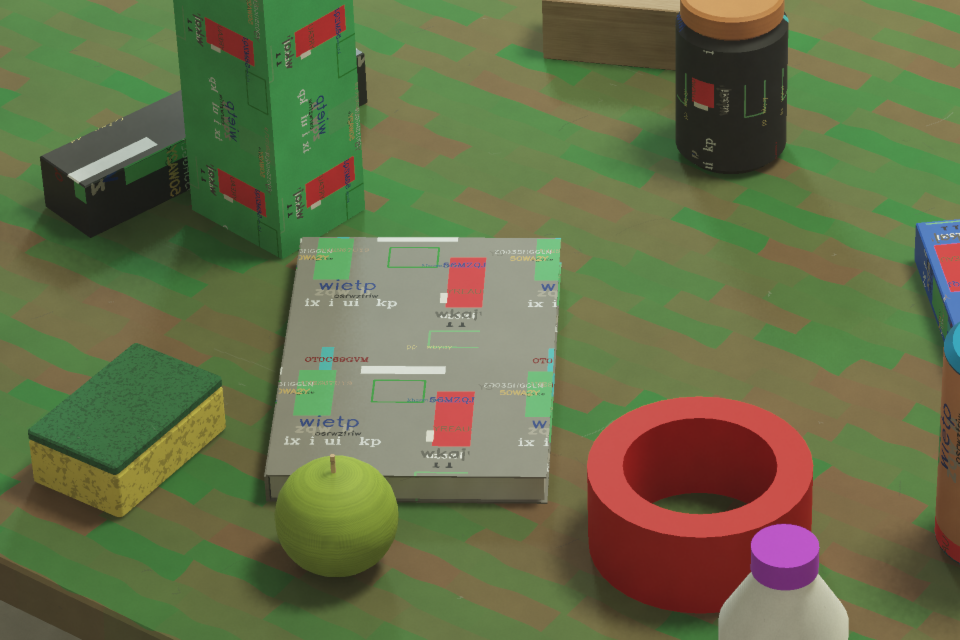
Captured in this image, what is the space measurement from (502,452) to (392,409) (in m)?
0.07

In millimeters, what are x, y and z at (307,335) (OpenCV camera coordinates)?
(-91, 8, 2042)

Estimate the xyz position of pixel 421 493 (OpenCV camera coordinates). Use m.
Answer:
(-0.030, 0.088, 1.953)

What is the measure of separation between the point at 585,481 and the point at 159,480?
0.713ft

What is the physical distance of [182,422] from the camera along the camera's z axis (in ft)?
6.46

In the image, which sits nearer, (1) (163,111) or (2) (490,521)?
(2) (490,521)

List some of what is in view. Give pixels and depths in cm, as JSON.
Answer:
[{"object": "sponge", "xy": [127, 429], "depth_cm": 195.4}]

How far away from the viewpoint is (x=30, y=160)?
2.22 metres

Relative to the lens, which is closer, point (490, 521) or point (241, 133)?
point (490, 521)

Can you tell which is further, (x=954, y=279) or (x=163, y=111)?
(x=163, y=111)

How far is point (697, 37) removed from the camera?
2136 millimetres

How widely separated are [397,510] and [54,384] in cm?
24.2

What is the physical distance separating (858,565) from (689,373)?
17.7 centimetres

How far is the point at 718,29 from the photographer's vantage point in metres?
2.12

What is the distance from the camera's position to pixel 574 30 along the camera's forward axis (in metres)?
2.27

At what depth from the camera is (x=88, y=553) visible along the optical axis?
6.331 feet

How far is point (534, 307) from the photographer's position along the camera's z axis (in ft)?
6.75

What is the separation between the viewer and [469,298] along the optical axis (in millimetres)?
2065
